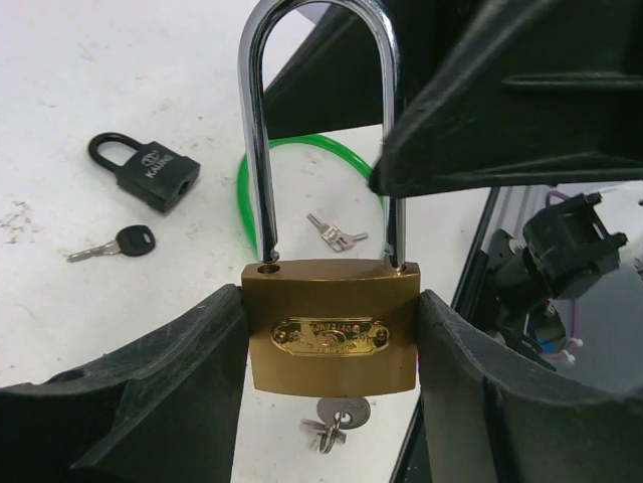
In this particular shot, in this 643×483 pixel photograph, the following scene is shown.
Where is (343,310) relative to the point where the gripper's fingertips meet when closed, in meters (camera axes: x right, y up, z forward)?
(0.003, -0.002, -0.016)

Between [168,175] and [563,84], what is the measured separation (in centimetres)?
33.7

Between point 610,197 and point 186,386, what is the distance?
16.98 inches

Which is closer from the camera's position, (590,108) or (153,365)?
(153,365)

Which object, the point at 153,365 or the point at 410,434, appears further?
the point at 410,434

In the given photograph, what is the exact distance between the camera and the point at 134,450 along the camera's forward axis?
68mm

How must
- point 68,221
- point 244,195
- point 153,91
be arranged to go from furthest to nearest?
point 153,91, point 244,195, point 68,221

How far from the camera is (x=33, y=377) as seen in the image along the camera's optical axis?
0.287 metres

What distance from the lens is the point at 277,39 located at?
0.607 metres

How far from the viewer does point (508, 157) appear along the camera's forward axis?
0.346ft

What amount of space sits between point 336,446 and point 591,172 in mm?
297

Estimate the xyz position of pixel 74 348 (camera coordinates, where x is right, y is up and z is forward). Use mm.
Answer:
(-168, -73, 305)

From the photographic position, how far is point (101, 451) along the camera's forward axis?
60 mm

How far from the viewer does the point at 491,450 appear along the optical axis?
61 mm

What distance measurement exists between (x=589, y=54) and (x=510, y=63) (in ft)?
0.084

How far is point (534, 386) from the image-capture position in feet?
0.218

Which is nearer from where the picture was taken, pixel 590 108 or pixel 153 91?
pixel 590 108

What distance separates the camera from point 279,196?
17.97 inches

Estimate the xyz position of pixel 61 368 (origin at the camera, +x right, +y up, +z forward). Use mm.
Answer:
(-172, -85, 295)

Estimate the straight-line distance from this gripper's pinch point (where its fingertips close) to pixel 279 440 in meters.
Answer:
0.222

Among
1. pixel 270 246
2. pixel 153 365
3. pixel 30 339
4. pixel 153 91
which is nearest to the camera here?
pixel 153 365

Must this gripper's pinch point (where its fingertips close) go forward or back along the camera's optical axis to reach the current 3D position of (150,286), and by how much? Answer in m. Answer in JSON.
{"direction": "forward", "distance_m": 0.200}

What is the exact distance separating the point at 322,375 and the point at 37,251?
0.286 m

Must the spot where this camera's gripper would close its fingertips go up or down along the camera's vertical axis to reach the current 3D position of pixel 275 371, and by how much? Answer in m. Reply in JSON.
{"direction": "down", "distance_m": 0.023}

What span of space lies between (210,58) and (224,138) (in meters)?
0.127

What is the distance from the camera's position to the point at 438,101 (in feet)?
0.303

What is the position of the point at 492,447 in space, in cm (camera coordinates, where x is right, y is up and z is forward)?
(2.5, -2.9, 6.0)
